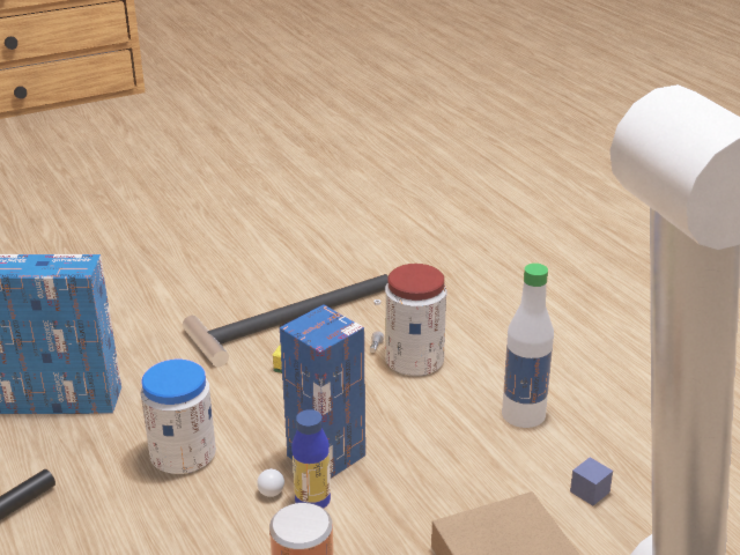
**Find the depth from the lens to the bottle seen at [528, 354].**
I'd say 1.37 m.

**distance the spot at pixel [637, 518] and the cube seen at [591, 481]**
Roughly 0.07 m.

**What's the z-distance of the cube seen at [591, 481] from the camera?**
It's 1.29 m away.

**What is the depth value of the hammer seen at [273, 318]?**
Depth: 1.63 m.

